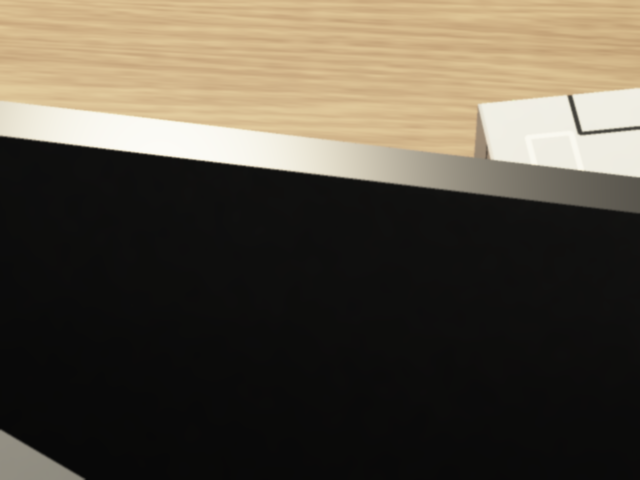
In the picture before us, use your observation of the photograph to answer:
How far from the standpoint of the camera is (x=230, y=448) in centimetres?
43.4

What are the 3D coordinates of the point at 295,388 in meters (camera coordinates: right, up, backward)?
(-0.005, -0.032, -0.410)

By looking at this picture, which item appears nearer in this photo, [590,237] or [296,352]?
[590,237]

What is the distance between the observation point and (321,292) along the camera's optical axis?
382 mm

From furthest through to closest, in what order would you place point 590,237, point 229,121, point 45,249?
point 229,121 > point 45,249 > point 590,237

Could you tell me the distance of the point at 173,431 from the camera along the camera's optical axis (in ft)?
1.42

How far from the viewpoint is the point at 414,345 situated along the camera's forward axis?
391 millimetres

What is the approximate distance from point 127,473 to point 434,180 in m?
0.14

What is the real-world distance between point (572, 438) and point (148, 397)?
9.3 cm

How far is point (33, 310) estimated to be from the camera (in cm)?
40.4

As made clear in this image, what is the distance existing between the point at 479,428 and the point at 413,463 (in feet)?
0.07

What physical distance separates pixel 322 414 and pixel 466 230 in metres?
0.07

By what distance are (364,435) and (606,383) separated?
5.9 cm

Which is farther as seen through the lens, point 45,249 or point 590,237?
point 45,249

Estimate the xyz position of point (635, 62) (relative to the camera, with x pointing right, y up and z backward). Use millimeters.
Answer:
(99, 56, -605)

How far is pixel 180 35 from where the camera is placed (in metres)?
0.62

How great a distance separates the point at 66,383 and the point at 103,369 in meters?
0.01

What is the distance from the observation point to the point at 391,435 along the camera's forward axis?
16.47 inches

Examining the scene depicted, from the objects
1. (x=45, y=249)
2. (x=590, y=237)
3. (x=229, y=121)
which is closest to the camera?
(x=590, y=237)

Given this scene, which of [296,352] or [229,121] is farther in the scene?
[229,121]

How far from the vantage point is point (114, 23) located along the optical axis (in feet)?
2.03

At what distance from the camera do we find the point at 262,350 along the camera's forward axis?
401 mm

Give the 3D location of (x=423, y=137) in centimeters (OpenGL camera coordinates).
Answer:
(3.2, 3.1, -58.7)
